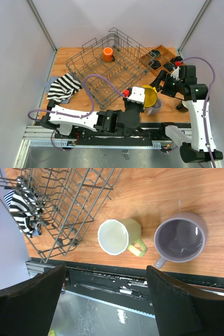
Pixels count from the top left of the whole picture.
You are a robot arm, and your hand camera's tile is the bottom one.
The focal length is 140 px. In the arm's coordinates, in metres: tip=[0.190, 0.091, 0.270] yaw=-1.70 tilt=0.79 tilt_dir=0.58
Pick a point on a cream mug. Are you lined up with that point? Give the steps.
Cream mug: at (117, 236)
Going straight down, the gripper lands at: (152, 240)
Gap right in the image ≈ -0.109 m
Gap up in the image ≈ -0.009 m (as if seen from straight overhead; perspective puts the point's pixel above the landing spot)
Image right, in the arm's axes = (cos(yaw), sin(yaw)) = (cos(-1.70), sin(-1.70)) = (-0.129, -0.992)
Image up, in the arm's axes = (-sin(yaw), cos(yaw)) = (0.992, -0.129)
Move = gap right × image right + gap up × image up = -0.109 × (-0.129, -0.992) + (-0.009) × (0.992, -0.129) = (0.005, 0.109) m
New position = tip + move = (0.190, 0.091) + (0.005, 0.109) = (0.195, 0.200) m
Distance to move = √(0.005² + 0.109²) = 0.109 m
Lined up (within 0.02 m)? 0.109 ≥ 0.02, so no
